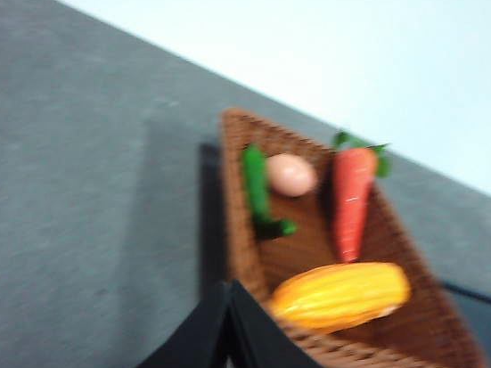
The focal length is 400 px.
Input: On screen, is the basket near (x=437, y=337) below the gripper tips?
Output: Yes.
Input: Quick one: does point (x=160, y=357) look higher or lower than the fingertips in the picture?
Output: In the picture, point (x=160, y=357) appears lower than the fingertips.
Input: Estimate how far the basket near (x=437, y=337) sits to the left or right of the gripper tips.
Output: To line the gripper up with the basket near (x=437, y=337), it needs to move 16 cm right.
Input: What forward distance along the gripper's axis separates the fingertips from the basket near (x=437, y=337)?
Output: The forward offset of the basket near (x=437, y=337) from the gripper's fingertips along the tool axis is 15 cm.
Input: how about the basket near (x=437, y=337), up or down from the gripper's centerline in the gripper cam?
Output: In image space, the end effector points at the basket near (x=437, y=337) after moving down.
